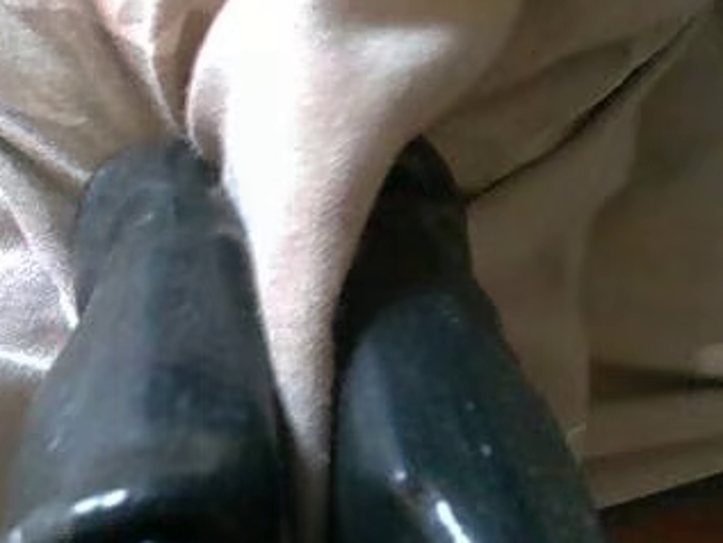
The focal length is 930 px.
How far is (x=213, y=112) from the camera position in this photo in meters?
0.069

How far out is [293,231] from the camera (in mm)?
60

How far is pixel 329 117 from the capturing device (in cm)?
6.1

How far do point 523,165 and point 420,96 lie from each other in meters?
0.051

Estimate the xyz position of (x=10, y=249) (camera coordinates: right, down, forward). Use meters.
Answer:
(-0.037, -0.002, 0.092)

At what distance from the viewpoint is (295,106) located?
6.2 cm

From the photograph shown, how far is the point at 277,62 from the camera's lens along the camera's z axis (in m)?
0.064

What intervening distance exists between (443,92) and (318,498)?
0.029 meters

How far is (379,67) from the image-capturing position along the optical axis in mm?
62

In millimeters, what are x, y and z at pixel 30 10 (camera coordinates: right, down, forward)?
(-30, -24, 81)

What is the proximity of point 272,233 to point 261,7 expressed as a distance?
1.7cm

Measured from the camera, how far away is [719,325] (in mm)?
175

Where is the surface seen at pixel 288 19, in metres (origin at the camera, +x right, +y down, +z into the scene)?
(-0.005, -0.018, 0.064)

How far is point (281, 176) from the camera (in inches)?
2.41

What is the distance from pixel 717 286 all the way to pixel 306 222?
132mm

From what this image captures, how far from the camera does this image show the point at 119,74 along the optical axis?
0.079 m
